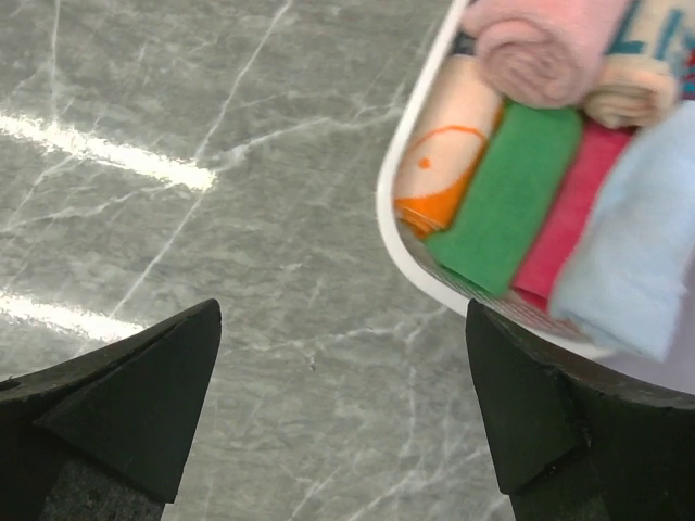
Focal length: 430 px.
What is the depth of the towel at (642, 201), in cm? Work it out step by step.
Actual span ≈ 16.2 cm
Opposite edges: (604, 345), (665, 120)
Span in pixels = √((665 − 604)² + (345 − 120)²) = 233 px
Distance from the camera = focal length × actual span / span in pixels = 430 × 16.2 / 233 = 29.9 cm
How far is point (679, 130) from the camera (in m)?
0.287
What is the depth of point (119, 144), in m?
0.338
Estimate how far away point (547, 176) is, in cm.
32.4
